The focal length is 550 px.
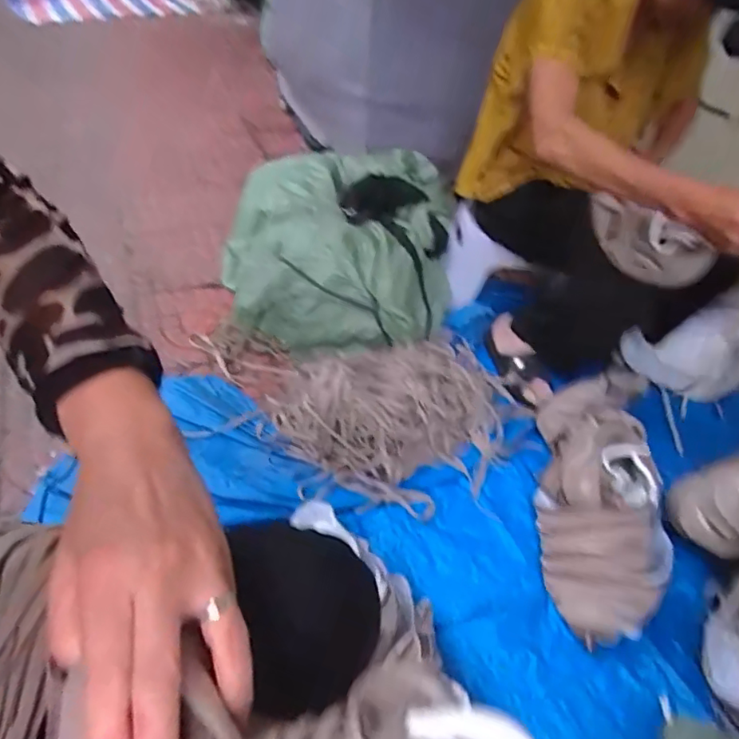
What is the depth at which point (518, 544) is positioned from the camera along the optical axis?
909 mm

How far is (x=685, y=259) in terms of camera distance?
2.752 feet

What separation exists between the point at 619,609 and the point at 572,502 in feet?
0.518

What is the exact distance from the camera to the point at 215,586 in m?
0.255

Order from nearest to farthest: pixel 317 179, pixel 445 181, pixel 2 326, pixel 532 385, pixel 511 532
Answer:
pixel 2 326 → pixel 511 532 → pixel 532 385 → pixel 317 179 → pixel 445 181

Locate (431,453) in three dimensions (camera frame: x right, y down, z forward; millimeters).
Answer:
(114, 155, 1008)

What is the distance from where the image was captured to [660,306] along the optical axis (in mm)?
1036

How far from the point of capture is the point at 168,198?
5.447ft

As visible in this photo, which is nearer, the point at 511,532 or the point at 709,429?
the point at 511,532

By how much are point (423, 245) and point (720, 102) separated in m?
0.716

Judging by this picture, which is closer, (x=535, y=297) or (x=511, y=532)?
(x=511, y=532)

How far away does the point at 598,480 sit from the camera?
808 mm

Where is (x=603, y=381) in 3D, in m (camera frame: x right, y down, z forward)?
(0.407, 0.020, 0.954)

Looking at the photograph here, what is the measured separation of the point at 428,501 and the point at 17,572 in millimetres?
686

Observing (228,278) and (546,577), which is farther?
(228,278)

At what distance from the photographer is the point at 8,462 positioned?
0.935 meters

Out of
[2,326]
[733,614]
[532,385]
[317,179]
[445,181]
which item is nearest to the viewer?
[2,326]

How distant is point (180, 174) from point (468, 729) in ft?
6.078

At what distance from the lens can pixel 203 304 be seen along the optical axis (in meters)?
1.306

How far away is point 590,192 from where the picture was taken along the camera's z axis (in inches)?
38.47

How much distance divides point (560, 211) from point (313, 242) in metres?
0.481

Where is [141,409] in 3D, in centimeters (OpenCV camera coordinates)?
(-12.6, 2.2, 30.4)

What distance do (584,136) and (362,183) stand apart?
0.699 m
